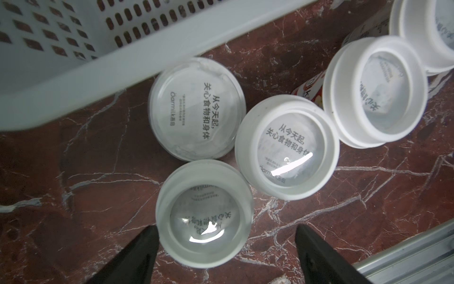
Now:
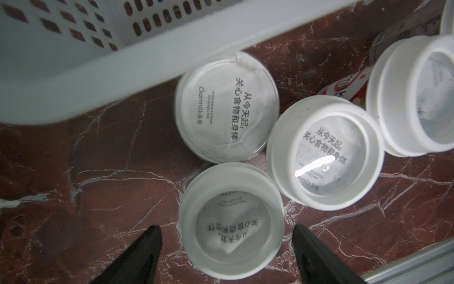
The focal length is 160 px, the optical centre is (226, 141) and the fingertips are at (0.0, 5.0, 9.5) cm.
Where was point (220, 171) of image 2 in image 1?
[190, 168]
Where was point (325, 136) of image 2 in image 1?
[287, 132]
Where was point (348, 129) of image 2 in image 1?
[308, 125]
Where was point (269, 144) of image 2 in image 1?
[236, 141]
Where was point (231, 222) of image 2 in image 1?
[205, 215]
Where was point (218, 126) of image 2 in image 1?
[190, 127]
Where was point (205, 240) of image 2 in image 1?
[181, 233]
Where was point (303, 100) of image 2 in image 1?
[265, 100]
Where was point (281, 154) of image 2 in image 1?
[244, 150]
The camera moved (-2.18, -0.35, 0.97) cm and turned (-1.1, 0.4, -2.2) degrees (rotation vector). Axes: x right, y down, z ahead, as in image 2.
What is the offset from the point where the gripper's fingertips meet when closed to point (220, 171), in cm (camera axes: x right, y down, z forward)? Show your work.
In image 1: (190, 168)
Lens distortion: small
Corrected for the turn = (190, 168) rotated by (1.1, -0.4, 2.2) degrees = (188, 163)
Disparity in x = 188 − 220 = -32 px
Pixels from centre = 188 − 226 = -38 px
Depth = (focal length × move right − pixels from centre × move ahead) / disparity = (160 × (-2.18) − (-38) × 0.97) / (-32) = (-348.8 − (-36.86)) / (-32) = -311.94 / (-32) = 9.7 cm
Right of the camera = (x − centre x) × depth / focal length = (220 − 226) × 9.7 / 160 = -0.4 cm
Down from the camera = (y − centre y) × depth / focal length = (171 − 141) × 9.7 / 160 = 1.8 cm
Offset = (right, down, depth) − fingertips = (-0.4, 1.8, 9.7) − (0.0, 5.0, 9.5) = (-0.4, -3.2, 0.2) cm
Would closing now pinch that exact spot? no
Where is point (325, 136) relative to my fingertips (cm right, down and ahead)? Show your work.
In image 1: (287, 132)
Lens distortion: small
Corrected for the turn = (287, 132) rotated by (1.1, -0.4, 2.2) degrees = (286, 131)
Disparity in x = 286 − 325 = -39 px
Pixels from centre = 286 − 226 = 60 px
Depth = (focal length × move right − pixels from centre × move ahead) / disparity = (160 × (-2.18) − 60 × 0.97) / (-39) = (-348.8 − 58.2) / (-39) = -407 / (-39) = 10.4 cm
Right of the camera = (x − centre x) × depth / focal length = (325 − 226) × 10.4 / 160 = 6.4 cm
Down from the camera = (y − centre y) × depth / focal length = (136 − 141) × 10.4 / 160 = -0.3 cm
Offset = (right, down, depth) − fingertips = (6.4, -0.3, 10.4) − (0.0, 5.0, 9.5) = (6.4, -5.3, 0.9) cm
Would closing now pinch that exact spot? no
